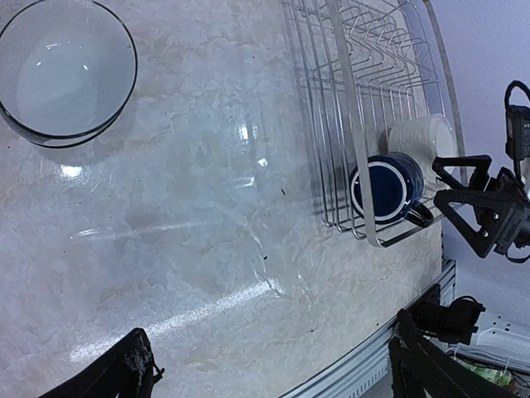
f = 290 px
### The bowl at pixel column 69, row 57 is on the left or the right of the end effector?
Left.

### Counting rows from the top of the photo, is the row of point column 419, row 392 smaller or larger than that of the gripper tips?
Larger.

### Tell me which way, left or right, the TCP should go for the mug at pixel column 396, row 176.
Right.

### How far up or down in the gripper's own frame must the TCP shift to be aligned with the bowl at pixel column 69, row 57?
Up: 4.4 inches.

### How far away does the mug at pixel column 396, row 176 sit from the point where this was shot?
~12.5 inches.

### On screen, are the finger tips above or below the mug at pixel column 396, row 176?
Below.

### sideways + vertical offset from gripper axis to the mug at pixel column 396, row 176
Right: 6.0 inches and down: 1.1 inches.

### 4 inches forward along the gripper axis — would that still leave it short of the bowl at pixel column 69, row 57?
Yes.

